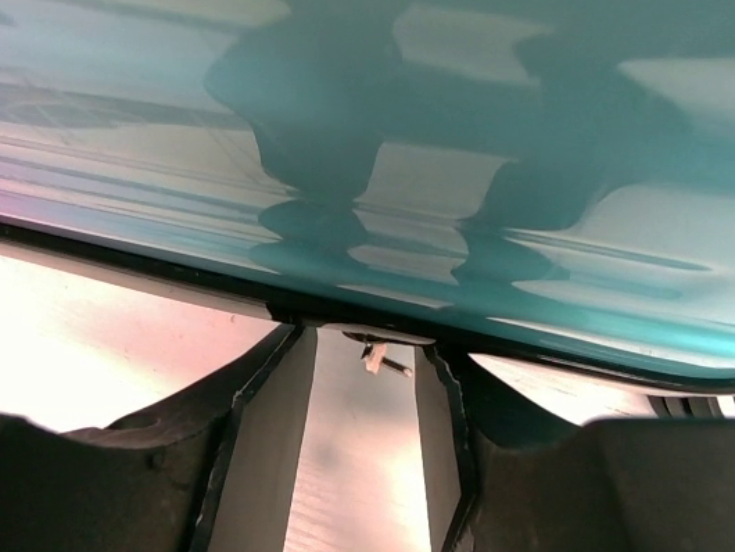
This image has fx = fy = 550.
### Which one is more distant from the lens: pixel <508, 276> or pixel <373, 131>?
pixel <508, 276>

### Find the depth of pixel <635, 151>. Report lengths in cm. Digits only.
6.4

### Depth reading at pixel <616, 229>? Report lengths in cm. Digits only.
7.7

### Let me know the depth of pixel <501, 294>. Report lengths in cm. Digits only.
10.0

### Can you tell me whether pixel <53, 237> or pixel <125, 186> is closer to the camera?
pixel <125, 186>

### In three-dimensional space, how far apart are pixel <616, 229> and pixel <125, 186>? Report lengths in cm. Digits only.
8.5

### Now find how far pixel <508, 276> is from pixel <501, 294>. Report lengths in cm. Digits only.
0.6

### If you stretched a string from pixel <53, 237> straight to pixel <373, 131>, how long would it be? Report lengths in cm. Digits only.
9.4

